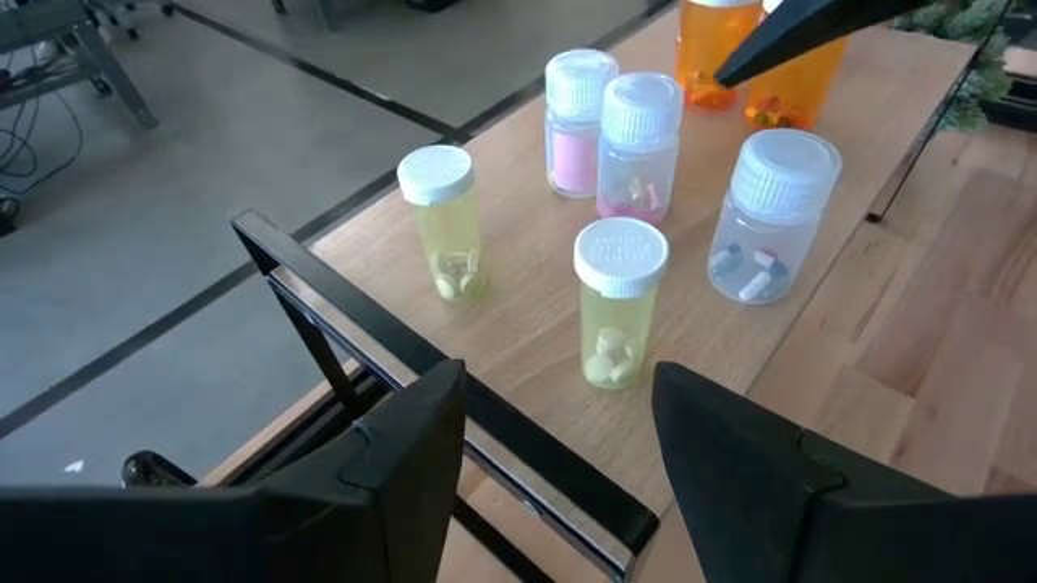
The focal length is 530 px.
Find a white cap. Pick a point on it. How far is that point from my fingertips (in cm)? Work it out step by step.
Where the fingertips would meet: pixel (570, 387), depth ≈ 11.0 cm
White cap: pixel (621, 250), depth ≈ 15.0 cm
Ahead = object depth - fingertip depth = 15.0 - 11.0 = 4.0 cm
Right of the fingertips ≈ 1.8 cm
Down from the fingertips ≈ -3.2 cm
Total distance = √(ahead² + right² + down²) = √(4.0² + 1.8² + (-3.2)²) = 5.4 cm
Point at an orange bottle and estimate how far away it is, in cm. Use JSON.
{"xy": [715, 41], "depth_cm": 27.9}
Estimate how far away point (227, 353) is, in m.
1.508
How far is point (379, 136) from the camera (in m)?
2.225
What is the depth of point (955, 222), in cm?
43.3
